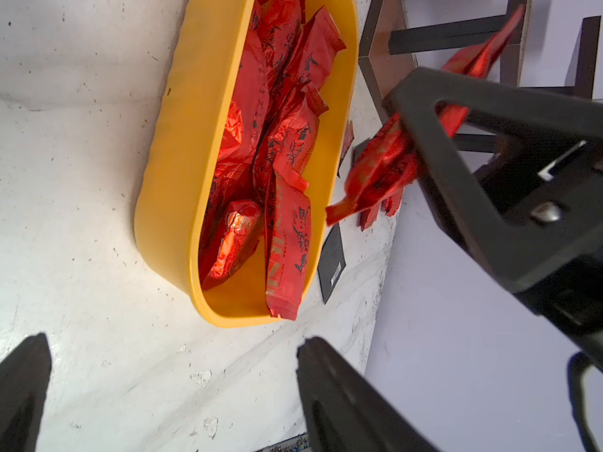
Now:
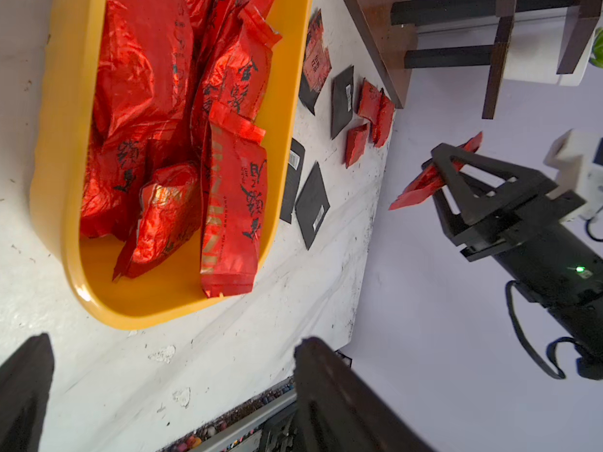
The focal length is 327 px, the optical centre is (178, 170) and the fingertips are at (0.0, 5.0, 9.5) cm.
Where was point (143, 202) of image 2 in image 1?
[226, 224]
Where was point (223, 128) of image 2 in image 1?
[281, 175]
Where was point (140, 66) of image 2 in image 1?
[234, 119]
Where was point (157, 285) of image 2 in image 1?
[226, 299]
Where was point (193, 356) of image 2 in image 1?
[224, 386]
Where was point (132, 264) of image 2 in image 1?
[208, 277]
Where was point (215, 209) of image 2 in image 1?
[278, 240]
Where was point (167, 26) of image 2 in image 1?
[254, 92]
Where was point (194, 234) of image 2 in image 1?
[249, 262]
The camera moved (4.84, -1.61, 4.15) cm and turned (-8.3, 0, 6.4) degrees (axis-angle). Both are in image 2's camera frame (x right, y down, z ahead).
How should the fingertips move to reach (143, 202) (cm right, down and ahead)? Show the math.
Match in image 1: (226, 224)
Lens distortion: small
Corrected for the turn = (226, 224) rotated by (8.3, 0, -6.4) degrees = (228, 171)
Parallax in x = 228 - 143 = 85 px
Pixels from centre = 228 - 178 = 50 px
Depth = (focal length * move right - pixels from centre * move ahead) / parallax = (327 * 4.84 - 50 * 4.15) / 85 = (1582.68 - 207.5) / 85 = 1375.18 / 85 = 16.2 cm
Right of the camera ≈ -1.8 cm
Down from the camera ≈ 1.4 cm
From the fingertips = (right, down, depth) - fingertips = (-1.8, 1.4, 16.2) - (0.0, 5.0, 9.5) = (-1.8, -3.6, 6.7) cm
Between the fingers? no
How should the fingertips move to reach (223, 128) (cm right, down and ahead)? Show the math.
Match in image 1: (281, 175)
Lens distortion: small
Corrected for the turn = (281, 175) rotated by (8.3, 0, -6.4) degrees = (279, 116)
Parallax in x = 279 - 223 = 56 px
Pixels from centre = 279 - 178 = 101 px
Depth = (focal length * move right - pixels from centre * move ahead) / parallax = (327 * 4.84 - 101 * 4.15) / 56 = (1582.68 - 419.15) / 56 = 1163.53 / 56 = 20.8 cm
Right of the camera ≈ 2.8 cm
Down from the camera ≈ -2.5 cm
From the fingertips = (right, down, depth) - fingertips = (2.8, -2.5, 20.8) - (0.0, 5.0, 9.5) = (2.8, -7.5, 11.3) cm
Between the fingers? no
